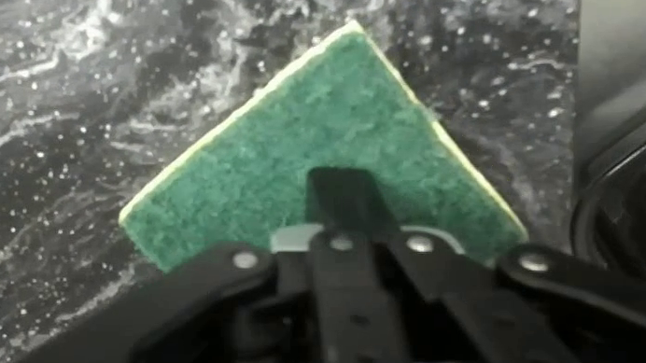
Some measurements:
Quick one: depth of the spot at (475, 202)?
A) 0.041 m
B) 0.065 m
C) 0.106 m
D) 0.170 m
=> D
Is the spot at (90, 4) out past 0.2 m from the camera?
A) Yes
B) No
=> B
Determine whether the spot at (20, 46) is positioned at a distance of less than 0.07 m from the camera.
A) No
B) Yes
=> A
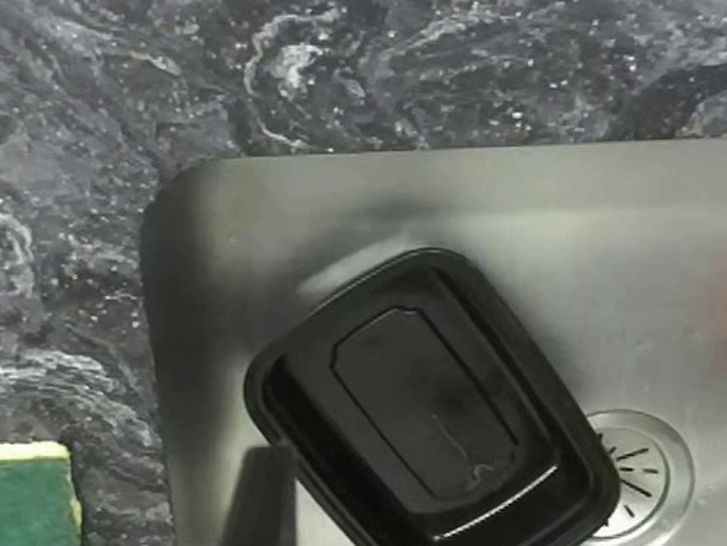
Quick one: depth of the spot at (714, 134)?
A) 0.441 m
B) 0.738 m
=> A
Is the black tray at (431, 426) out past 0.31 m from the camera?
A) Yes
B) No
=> A
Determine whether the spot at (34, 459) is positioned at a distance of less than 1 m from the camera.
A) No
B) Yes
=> B
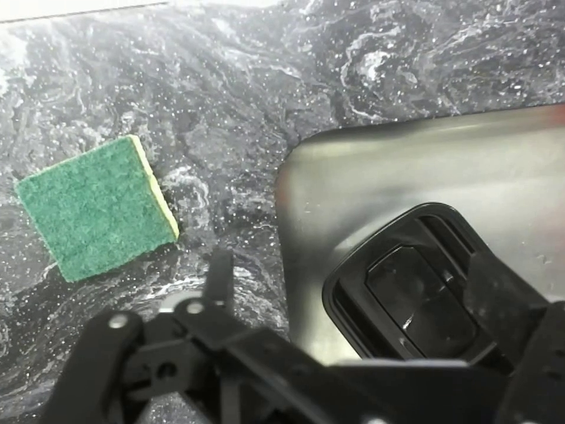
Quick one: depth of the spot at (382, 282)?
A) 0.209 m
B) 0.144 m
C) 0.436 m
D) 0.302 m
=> C
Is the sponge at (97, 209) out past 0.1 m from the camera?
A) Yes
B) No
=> A
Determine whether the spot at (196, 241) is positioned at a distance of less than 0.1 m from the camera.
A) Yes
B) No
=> B
